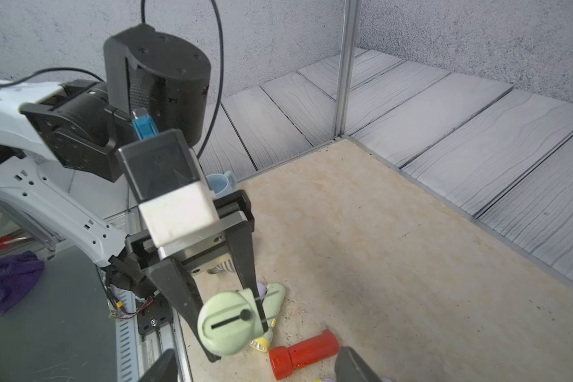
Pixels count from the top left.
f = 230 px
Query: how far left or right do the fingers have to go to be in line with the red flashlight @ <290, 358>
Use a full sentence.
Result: Centering the tool tip on the red flashlight @ <290, 358> calls for a sideways translation of 0.049 meters right.
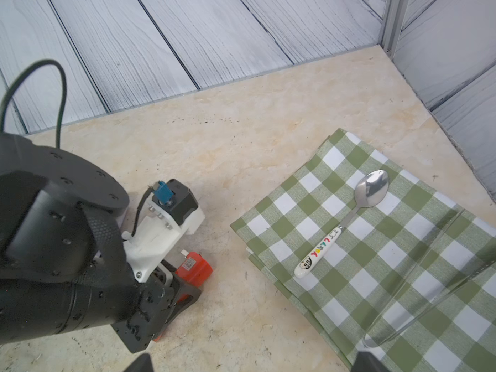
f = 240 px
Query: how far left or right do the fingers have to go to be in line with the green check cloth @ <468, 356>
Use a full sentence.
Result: Centering the tool tip on the green check cloth @ <468, 356> calls for a sideways translation of 0.202 meters right.
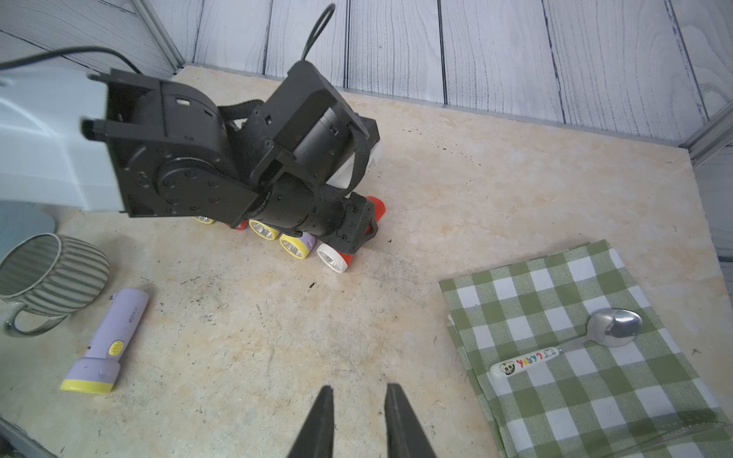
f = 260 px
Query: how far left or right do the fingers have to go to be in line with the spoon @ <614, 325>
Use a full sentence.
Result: Centering the tool tip on the spoon @ <614, 325> calls for a sideways translation of 0.273 meters right.
